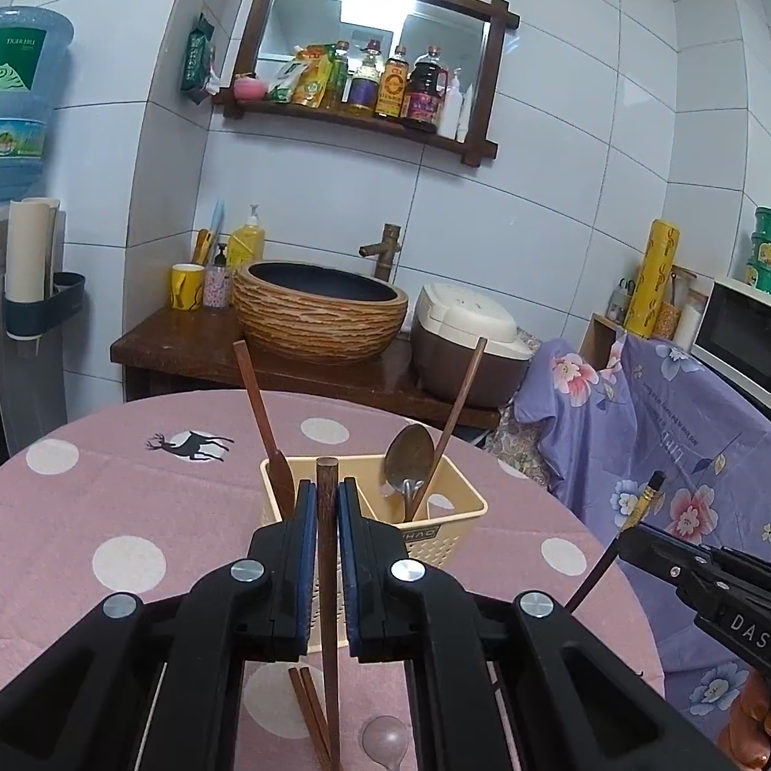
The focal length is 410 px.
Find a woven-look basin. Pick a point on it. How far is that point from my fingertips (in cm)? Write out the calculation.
Where the fingertips would meet: at (326, 492), depth: about 13.1 cm
Woven-look basin: at (294, 309), depth: about 73.4 cm
Forward = object depth - fingertip depth = 73.4 - 13.1 = 60.3 cm
Right of the fingertips: about -5.9 cm
Down from the fingertips: about -17.1 cm
Straight-line distance = sqrt(forward^2 + right^2 + down^2) = sqrt(60.3^2 + (-5.9)^2 + (-17.1)^2) = 63.0 cm
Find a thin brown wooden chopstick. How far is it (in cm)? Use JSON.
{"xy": [306, 701], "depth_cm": 23.5}
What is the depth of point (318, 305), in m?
0.725
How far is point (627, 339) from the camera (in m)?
0.961
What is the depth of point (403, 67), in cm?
80.4
